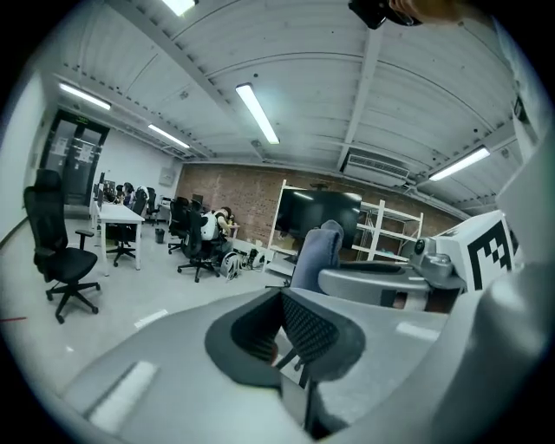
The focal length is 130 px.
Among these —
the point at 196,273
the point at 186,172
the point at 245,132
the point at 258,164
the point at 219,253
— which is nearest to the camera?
the point at 196,273

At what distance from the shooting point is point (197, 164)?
13.330ft

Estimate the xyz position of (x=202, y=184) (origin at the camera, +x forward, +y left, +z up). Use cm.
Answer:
(388.9, 253.0, 128.9)

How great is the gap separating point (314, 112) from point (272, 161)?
5.827 ft

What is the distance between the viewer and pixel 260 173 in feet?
11.14

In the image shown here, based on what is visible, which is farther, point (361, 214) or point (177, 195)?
point (177, 195)

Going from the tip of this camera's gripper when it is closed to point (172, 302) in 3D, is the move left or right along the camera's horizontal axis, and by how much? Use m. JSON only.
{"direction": "left", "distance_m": 1.166}

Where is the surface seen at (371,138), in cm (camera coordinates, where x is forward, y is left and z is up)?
(170.8, -155.4, 143.1)

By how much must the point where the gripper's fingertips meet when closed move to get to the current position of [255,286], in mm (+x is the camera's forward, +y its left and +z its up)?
(1863, 389, -968)

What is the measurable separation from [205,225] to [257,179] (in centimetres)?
209.8

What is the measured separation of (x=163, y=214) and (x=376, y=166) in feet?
21.48

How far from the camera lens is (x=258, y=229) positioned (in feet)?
10.95

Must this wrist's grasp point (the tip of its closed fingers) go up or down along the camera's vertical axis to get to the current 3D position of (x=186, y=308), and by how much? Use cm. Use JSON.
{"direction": "down", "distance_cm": 84.7}

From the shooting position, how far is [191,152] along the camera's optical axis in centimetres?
361.5

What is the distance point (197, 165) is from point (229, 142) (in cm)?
193.1

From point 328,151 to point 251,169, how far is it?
207.3cm

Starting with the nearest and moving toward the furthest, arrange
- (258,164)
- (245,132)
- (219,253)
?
1. (219,253)
2. (245,132)
3. (258,164)

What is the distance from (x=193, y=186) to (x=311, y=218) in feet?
13.82

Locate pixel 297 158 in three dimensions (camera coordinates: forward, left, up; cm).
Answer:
(317.4, -46.3, 168.2)

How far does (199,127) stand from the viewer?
241.6cm

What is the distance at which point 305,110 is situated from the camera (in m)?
1.60

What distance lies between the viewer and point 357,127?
5.298 feet

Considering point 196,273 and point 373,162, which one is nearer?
point 196,273

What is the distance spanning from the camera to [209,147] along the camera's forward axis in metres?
3.49

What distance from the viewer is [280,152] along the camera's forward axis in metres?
3.08

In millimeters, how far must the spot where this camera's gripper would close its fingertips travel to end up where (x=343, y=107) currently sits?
2226
